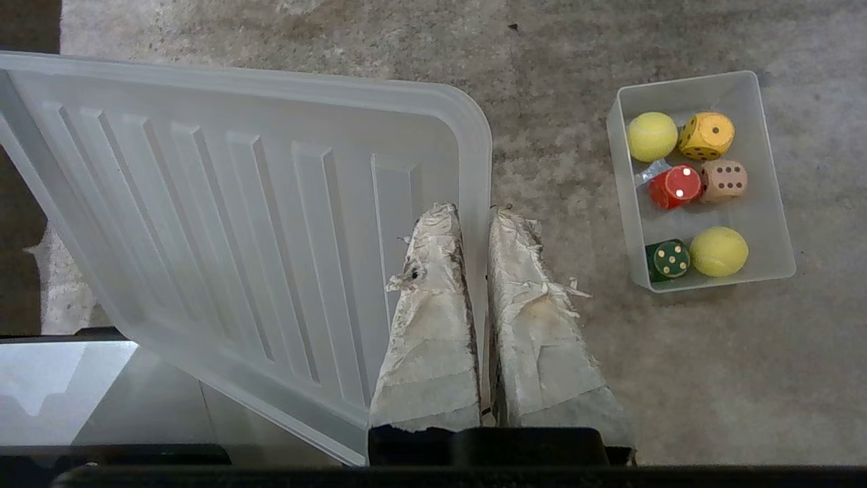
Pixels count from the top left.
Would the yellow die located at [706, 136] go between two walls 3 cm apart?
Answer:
nope
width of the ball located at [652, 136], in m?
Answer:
0.063 m
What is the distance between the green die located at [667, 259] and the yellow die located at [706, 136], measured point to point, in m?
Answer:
0.172 m
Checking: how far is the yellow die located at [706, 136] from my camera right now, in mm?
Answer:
574 mm
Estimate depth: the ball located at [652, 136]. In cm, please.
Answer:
57.2 cm
